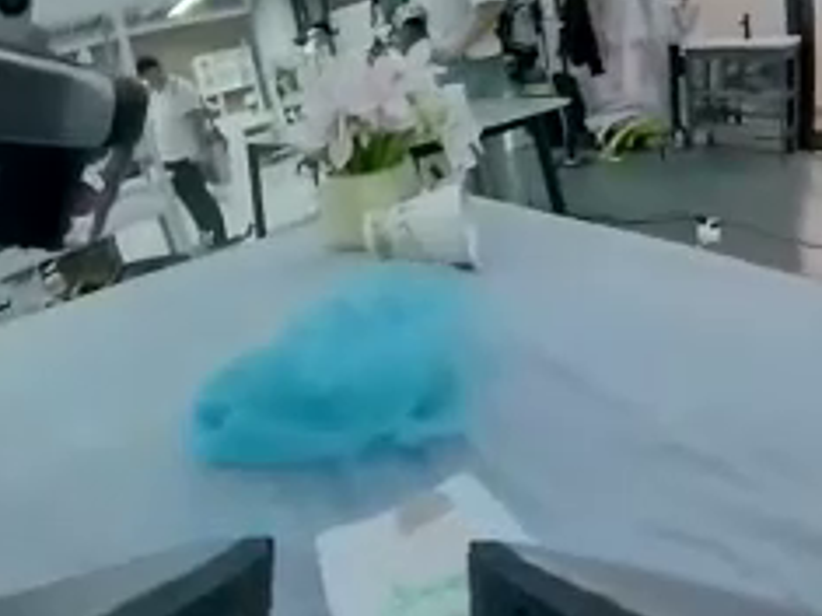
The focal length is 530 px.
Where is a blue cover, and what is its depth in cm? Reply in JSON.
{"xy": [337, 369], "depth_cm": 25.5}
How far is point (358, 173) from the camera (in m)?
0.501
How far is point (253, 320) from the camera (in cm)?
42.0
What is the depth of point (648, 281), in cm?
35.7
